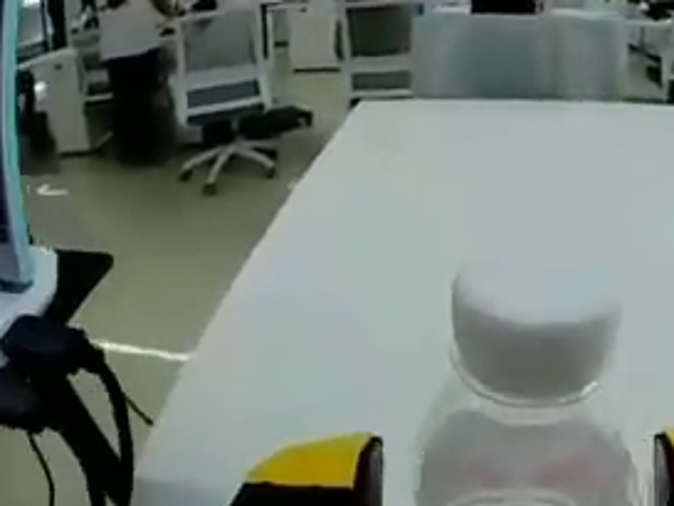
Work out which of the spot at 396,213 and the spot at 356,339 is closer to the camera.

spot at 356,339

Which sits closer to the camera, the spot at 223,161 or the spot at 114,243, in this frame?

spot at 114,243

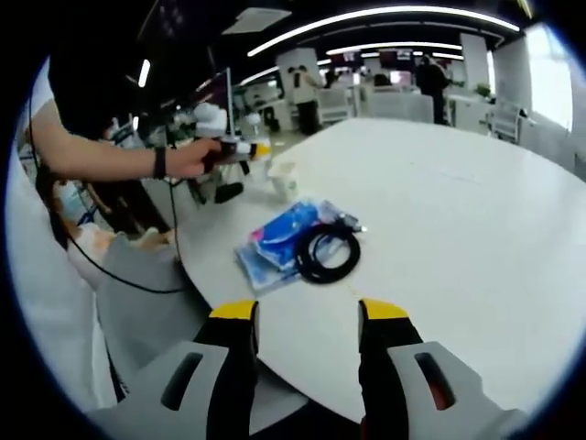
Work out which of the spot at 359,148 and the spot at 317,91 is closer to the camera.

spot at 359,148

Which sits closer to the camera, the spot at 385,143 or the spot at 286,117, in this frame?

spot at 385,143

